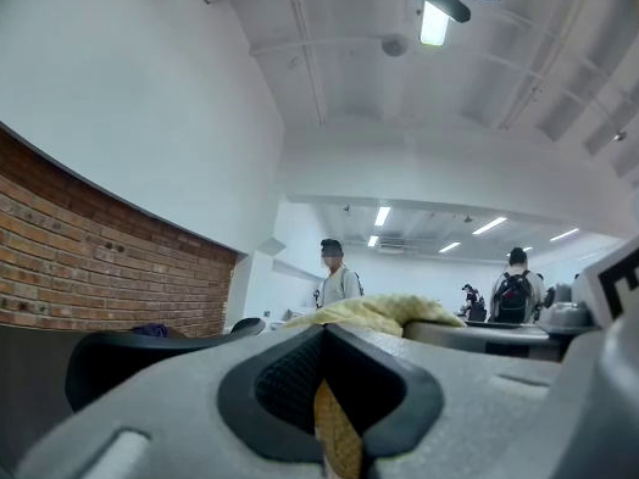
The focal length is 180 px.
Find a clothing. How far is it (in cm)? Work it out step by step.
Position in the image: (340, 287)
Endpoints: (324, 288), (358, 278)
Size in the image = sqrt((358 - 324)^2 + (288 - 278)^2) = 35 px
Physical size ≈ 31.1 cm
Depth = focal length * physical size / size in the image = 180 * 31.1 / 35 = 159.9 cm
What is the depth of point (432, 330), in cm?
10.3
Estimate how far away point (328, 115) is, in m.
2.082
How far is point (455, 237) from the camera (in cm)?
452.2
